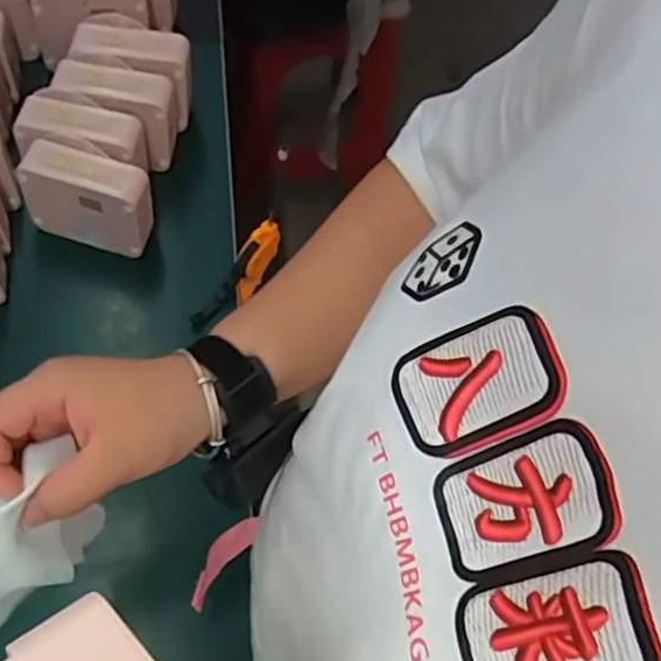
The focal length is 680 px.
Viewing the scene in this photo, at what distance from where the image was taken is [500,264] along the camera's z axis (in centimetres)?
24.6

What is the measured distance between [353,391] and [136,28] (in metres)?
0.619

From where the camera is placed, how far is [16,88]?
0.787 metres

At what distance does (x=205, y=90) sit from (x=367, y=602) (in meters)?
0.728

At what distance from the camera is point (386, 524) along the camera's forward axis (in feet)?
0.811

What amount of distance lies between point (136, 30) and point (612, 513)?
71.2cm

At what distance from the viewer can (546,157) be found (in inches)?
10.16

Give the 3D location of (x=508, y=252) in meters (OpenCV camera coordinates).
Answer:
(0.057, -0.023, 0.247)

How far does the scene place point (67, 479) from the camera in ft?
1.026

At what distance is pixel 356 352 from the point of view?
285 millimetres

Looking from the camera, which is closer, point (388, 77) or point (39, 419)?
point (39, 419)

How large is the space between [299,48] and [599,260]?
4.141 ft

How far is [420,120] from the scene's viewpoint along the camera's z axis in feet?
1.457

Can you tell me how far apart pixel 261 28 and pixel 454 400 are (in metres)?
1.187

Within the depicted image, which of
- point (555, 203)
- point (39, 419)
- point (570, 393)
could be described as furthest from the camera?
point (39, 419)

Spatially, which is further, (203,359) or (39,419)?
(203,359)

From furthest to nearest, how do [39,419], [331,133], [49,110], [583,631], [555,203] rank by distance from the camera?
[331,133], [49,110], [39,419], [555,203], [583,631]

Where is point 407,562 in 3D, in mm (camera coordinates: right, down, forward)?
(26, 83, 236)

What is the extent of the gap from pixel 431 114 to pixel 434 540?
0.903 feet

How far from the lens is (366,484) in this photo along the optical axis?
26.0cm

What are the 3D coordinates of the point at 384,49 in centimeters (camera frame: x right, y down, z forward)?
(7.9, -48.8, 134.6)

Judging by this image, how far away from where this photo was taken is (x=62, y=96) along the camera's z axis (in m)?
0.689

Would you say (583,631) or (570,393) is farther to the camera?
(570,393)
